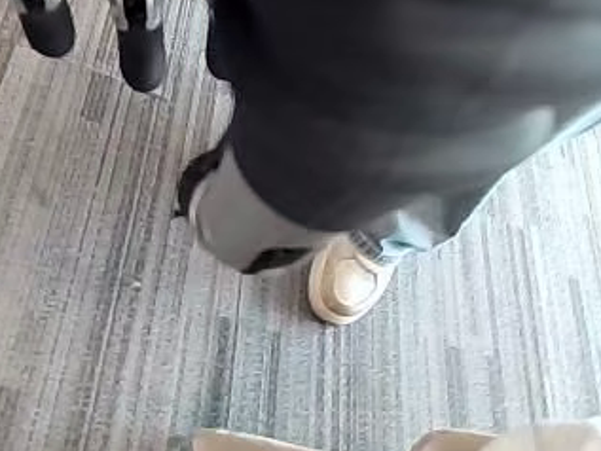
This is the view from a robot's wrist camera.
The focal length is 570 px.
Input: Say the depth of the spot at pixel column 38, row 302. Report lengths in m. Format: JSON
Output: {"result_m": 0.574}
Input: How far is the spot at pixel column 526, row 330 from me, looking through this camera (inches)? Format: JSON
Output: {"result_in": 38.8}
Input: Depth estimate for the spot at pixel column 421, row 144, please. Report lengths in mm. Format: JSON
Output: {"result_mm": 71}
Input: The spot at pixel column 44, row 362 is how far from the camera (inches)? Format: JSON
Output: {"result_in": 22.2}
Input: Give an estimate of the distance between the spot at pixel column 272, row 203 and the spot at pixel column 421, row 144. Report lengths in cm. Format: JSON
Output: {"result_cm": 2.6}
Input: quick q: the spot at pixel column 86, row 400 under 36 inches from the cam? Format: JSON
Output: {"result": true}
